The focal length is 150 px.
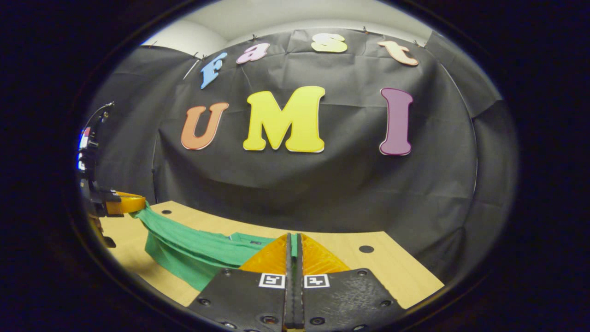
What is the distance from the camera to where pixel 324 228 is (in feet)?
2.125

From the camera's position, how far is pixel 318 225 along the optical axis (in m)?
0.651
